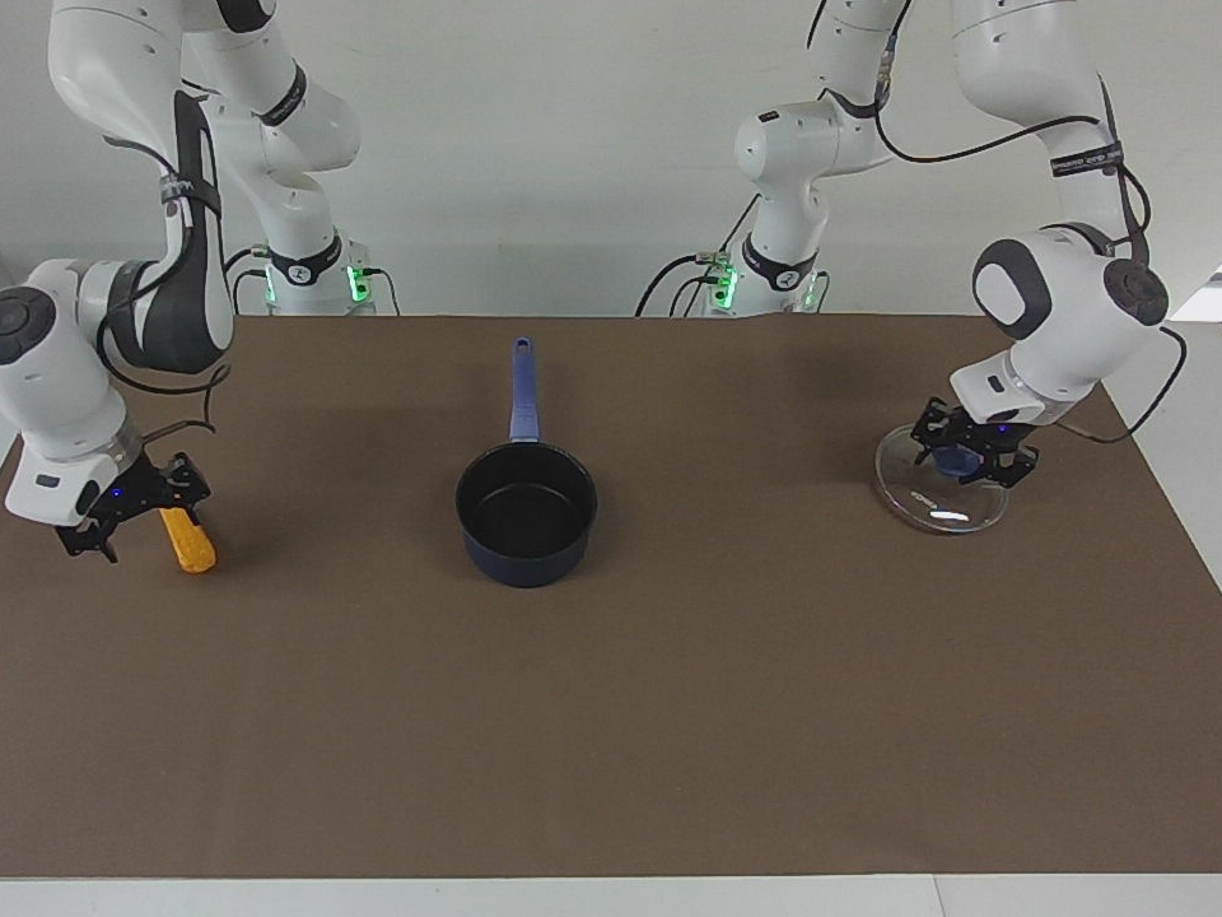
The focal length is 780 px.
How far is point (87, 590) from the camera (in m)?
0.953
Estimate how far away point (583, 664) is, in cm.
90.6
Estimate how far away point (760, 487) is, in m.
1.056
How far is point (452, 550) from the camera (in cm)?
98.9
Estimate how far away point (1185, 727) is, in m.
0.879
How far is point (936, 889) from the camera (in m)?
0.773
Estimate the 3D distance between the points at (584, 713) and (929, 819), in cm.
37.0
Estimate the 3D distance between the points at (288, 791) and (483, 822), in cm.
20.8
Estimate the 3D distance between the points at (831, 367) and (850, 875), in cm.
69.5
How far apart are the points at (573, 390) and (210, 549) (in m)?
0.540
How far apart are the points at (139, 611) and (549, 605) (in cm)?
49.3
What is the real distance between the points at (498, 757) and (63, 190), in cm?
165.3
